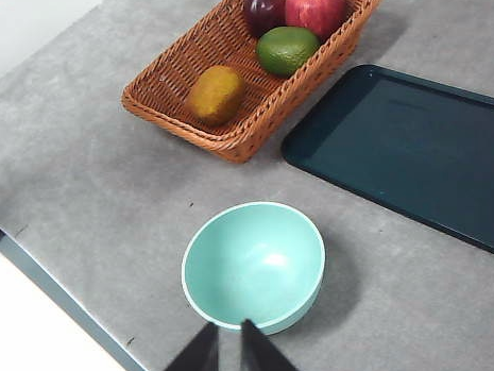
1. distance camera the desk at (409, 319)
Roughly 0.382 metres.
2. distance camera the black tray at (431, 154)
Roughly 0.464 metres.
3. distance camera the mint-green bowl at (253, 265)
Roughly 0.430 metres.
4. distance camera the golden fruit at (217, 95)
Roughly 0.522 metres.
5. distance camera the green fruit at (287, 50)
Roughly 0.536 metres.
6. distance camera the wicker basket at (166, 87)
Roughly 0.590 metres.
